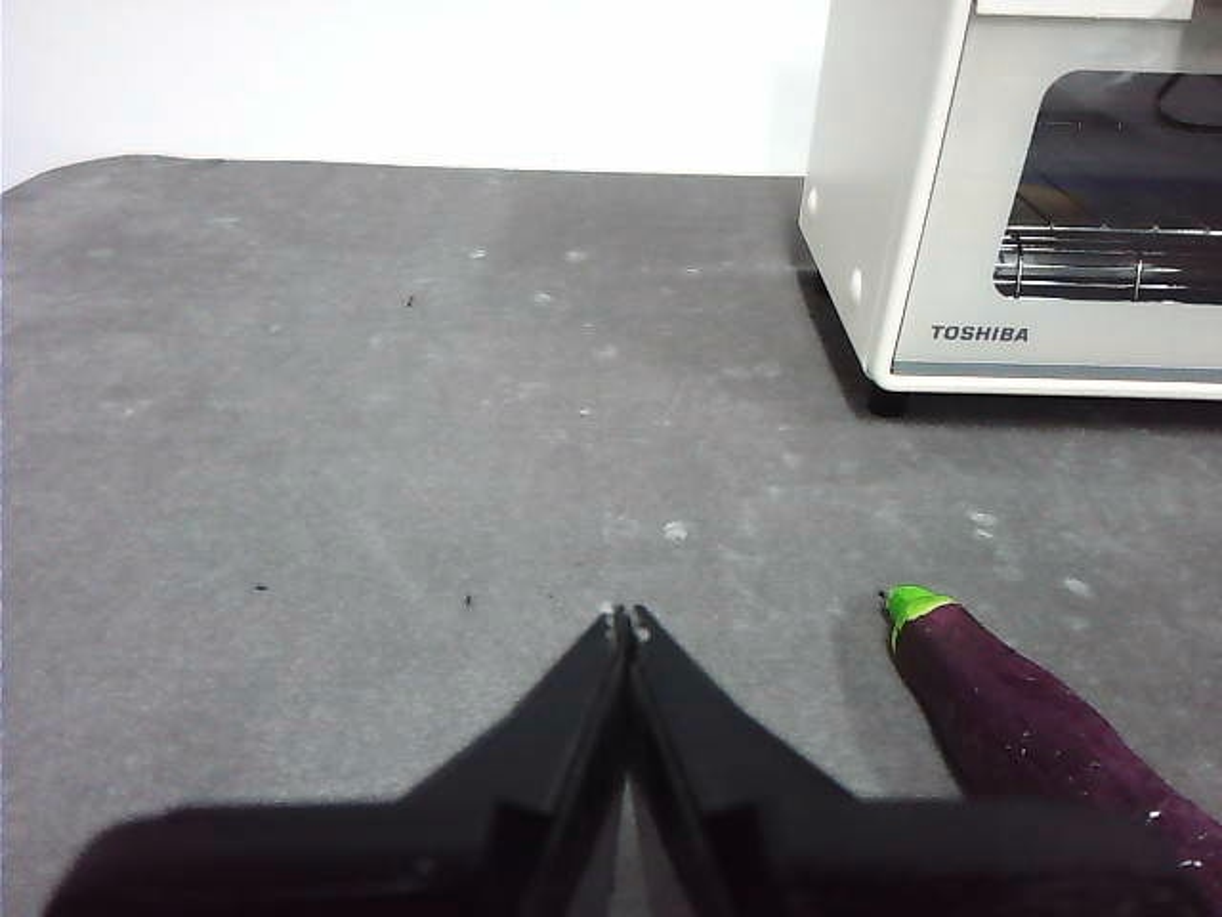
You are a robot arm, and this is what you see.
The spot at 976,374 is 3 centimeters above the table.
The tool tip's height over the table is 12 centimeters.
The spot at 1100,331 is 6 centimeters above the table.
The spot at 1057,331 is 6 centimeters above the table.
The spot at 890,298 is 7 centimeters above the table.
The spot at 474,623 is 0 centimeters above the table.
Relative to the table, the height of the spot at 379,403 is 0 centimeters.
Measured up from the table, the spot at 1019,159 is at 13 centimeters.
